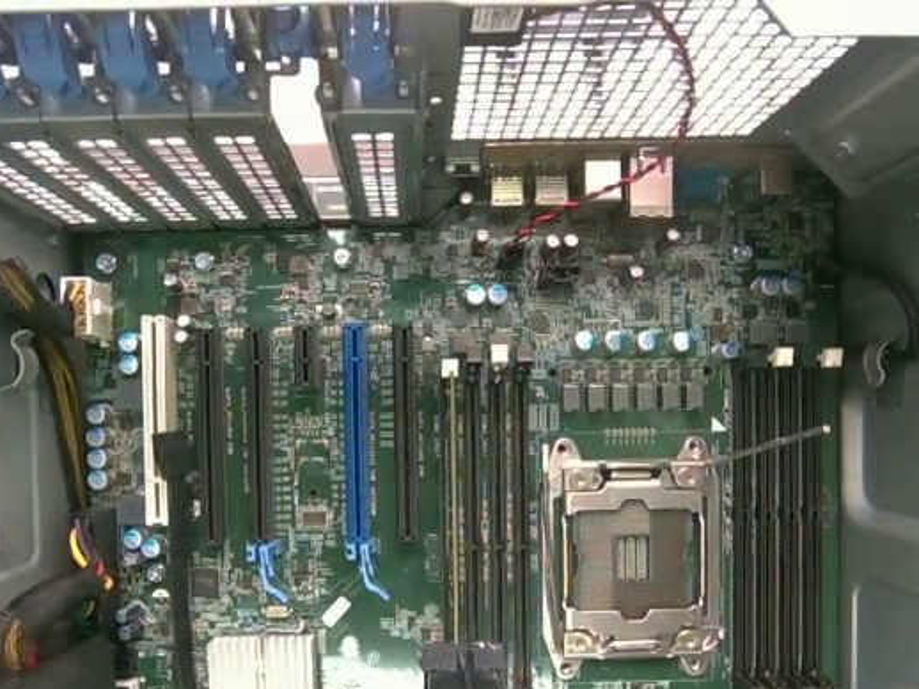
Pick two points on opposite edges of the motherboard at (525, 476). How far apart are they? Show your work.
True span ≈ 31.9 cm
Edge pixels: (88, 475), (835, 477)
Apparent span = sqrt((835 - 88)^2 + (477 - 475)^2) = 747 px
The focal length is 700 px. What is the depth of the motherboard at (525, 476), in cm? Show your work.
Depth = focal length * true span / apparent span = 700 * 31.9 / 747 = 29.9 cm
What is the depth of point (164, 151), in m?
0.21
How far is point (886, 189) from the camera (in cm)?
23.5
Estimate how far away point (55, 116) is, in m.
0.19
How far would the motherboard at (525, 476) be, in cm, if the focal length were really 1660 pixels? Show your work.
Depth = focal length * true span / apparent span = 1660 * 31.9 / 747 = 70.9 cm
